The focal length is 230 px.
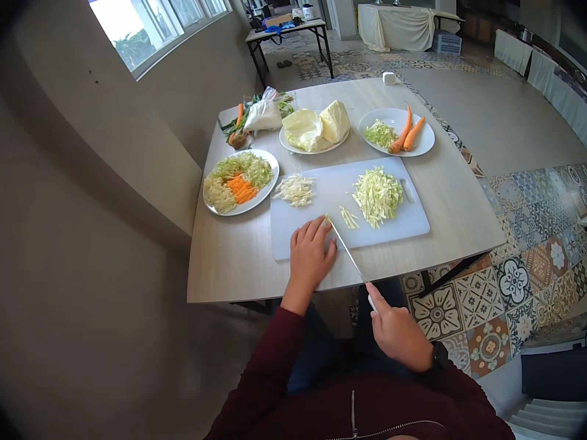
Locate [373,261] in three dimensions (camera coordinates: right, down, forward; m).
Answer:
(0.161, 0.084, 0.432)

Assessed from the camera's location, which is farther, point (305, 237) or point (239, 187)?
point (239, 187)

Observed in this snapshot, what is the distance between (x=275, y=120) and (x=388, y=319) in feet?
2.105

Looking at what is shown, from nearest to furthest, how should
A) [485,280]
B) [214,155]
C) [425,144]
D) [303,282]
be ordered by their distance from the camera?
[303,282]
[425,144]
[214,155]
[485,280]

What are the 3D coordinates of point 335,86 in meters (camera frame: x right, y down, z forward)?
(0.171, -0.556, 0.806)

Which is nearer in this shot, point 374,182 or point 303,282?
point 303,282

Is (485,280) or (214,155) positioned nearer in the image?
(214,155)

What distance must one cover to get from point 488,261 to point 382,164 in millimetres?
1069

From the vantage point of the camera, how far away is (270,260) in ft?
1.596

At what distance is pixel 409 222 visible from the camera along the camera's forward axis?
43.9cm

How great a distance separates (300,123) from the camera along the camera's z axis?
0.623 metres

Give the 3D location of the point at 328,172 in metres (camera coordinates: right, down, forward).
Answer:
(0.089, -0.119, 0.556)

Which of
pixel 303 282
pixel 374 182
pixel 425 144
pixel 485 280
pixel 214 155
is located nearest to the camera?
pixel 303 282

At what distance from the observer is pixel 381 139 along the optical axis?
0.547 m

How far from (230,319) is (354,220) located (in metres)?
0.716

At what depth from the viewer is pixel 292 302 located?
1.320 ft

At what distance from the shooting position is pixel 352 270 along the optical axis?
1.432 feet

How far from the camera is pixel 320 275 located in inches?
16.63

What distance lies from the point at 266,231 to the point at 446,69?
133.70 inches

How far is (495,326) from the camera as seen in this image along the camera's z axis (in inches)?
29.38

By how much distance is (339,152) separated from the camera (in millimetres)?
601

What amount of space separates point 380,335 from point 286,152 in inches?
21.14

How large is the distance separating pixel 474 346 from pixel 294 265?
1136 millimetres
